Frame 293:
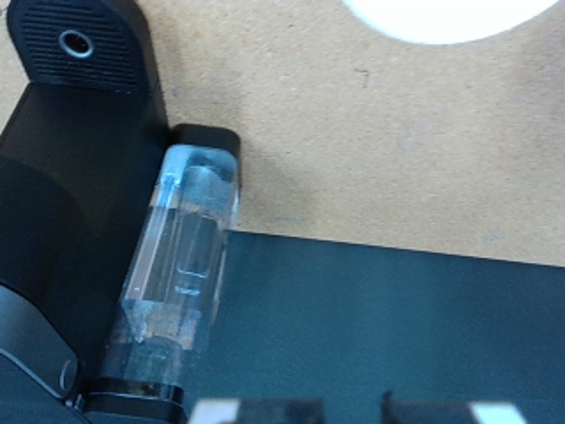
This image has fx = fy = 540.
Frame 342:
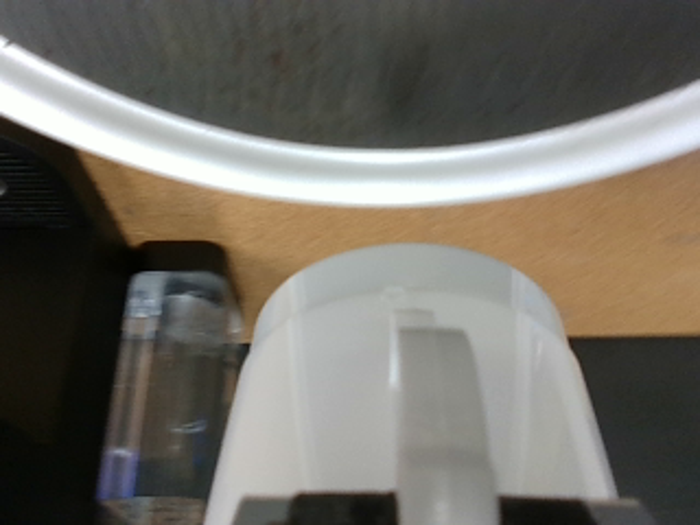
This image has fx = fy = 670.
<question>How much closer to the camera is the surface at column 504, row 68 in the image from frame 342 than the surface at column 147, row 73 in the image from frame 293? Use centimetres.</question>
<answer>32</answer>
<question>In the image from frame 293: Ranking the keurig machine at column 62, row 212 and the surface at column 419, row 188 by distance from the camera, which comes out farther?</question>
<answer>surface at column 419, row 188</answer>
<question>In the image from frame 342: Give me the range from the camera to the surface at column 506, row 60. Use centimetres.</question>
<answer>18</answer>
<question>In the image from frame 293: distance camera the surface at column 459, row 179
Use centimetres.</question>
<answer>62</answer>
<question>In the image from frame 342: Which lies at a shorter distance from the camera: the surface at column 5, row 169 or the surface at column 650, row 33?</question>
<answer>surface at column 650, row 33</answer>
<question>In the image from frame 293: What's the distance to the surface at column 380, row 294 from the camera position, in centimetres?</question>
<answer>72</answer>
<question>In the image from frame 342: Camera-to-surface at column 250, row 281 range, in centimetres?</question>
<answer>63</answer>
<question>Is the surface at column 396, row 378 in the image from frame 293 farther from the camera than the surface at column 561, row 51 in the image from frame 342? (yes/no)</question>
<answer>Yes</answer>
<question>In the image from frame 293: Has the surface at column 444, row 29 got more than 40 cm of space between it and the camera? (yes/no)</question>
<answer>No</answer>
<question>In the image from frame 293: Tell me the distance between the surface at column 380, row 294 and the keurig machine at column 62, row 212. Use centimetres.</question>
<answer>47</answer>
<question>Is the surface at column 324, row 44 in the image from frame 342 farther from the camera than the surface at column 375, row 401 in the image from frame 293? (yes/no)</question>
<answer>No</answer>
